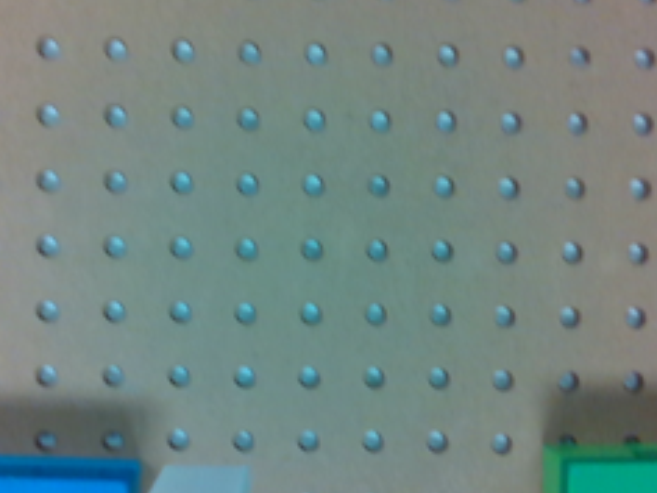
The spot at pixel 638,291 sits 34 cm from the camera.
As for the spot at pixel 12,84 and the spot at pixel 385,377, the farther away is the spot at pixel 12,84.
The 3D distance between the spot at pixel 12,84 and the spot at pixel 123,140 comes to 5 cm.
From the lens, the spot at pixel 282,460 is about 33 cm away.
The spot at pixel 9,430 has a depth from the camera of 32 cm.
